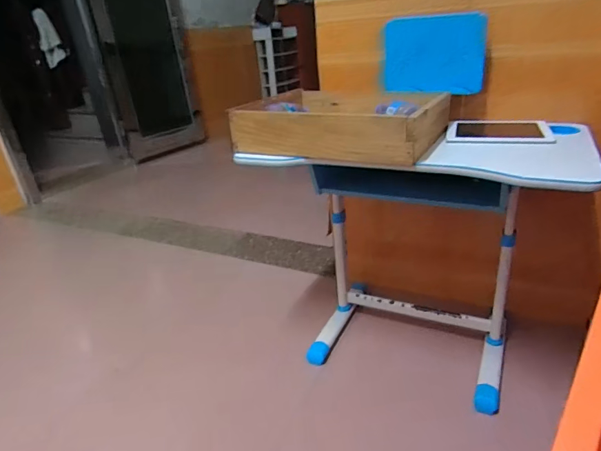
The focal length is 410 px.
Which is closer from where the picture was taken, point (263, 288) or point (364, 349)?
point (364, 349)

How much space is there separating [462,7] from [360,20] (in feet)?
0.992

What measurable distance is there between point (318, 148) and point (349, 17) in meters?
0.569

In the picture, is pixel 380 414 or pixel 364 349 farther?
pixel 364 349

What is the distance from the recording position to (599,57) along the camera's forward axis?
1036mm

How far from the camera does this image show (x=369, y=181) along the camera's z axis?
106.4 centimetres

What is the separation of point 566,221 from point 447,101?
2.100ft

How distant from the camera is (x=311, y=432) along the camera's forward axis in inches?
45.12

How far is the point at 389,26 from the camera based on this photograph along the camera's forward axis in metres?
1.132

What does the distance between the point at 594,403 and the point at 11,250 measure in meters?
2.595

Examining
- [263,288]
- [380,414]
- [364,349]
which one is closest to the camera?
[380,414]

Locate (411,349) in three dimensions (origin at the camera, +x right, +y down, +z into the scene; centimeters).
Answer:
(34.9, 38.8, 127.6)

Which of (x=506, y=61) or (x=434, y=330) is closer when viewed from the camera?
(x=506, y=61)

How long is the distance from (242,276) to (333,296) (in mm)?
370

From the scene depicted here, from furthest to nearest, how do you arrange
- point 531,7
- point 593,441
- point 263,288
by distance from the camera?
point 263,288 > point 531,7 > point 593,441

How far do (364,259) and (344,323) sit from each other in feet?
1.755

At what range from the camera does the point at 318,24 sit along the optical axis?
1293 mm

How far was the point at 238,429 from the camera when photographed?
114.0cm

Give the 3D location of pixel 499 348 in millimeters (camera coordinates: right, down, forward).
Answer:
(602, 373, 1216)

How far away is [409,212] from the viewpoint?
5.466 feet

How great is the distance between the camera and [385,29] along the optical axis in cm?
114.3

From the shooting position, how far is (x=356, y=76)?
130.3cm

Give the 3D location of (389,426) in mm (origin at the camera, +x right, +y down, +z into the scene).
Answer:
(249, 559, 1138)
